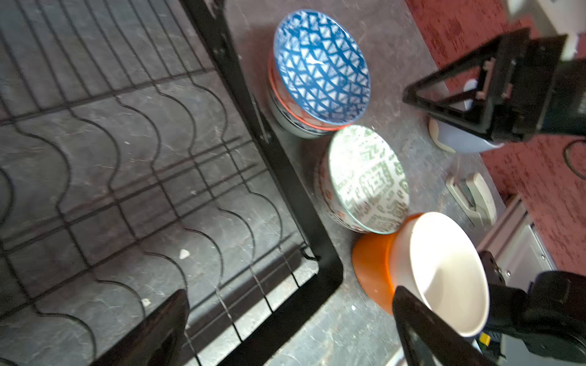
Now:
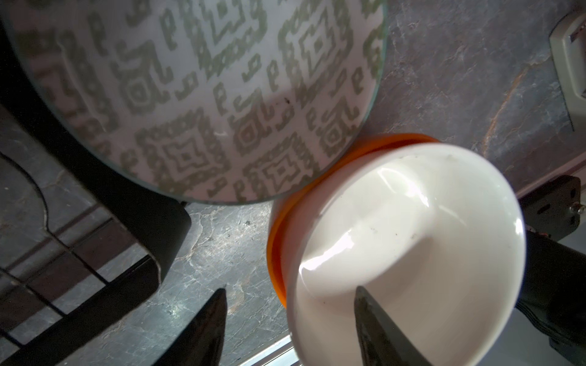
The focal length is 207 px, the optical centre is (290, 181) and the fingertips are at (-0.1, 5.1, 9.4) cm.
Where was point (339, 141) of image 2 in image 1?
[402, 214]
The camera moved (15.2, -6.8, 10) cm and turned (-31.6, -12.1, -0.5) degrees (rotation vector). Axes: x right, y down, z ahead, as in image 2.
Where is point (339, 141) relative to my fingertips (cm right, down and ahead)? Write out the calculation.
Same point in image 1: (402, 214)
Lens distortion: small
Corrected for the turn = (402, 214) rotated by (31.6, 12.1, 0.5) degrees = (479, 92)
Disparity in x = 479 - 339 = 140 px
Pixels from centre = 479 - 290 = 189 px
Depth = (focal length * move right - pixels from centre * move ahead) / disparity = (207 * 15.2 - 189 * 10) / 140 = (3146.4 - 1890) / 140 = 1256.4 / 140 = 9.0 cm
Right of the camera = (x - centre x) * depth / focal length = (339 - 290) * 9.0 / 207 = 2.1 cm
Down from the camera = (y - centre y) * depth / focal length = (141 - 181) * 9.0 / 207 = -1.7 cm
Offset = (right, down, depth) - fingertips = (2.1, -1.7, 9.0) - (-0.1, 5.1, 9.4) = (2.2, -6.8, -0.4) cm
Between the fingers? no
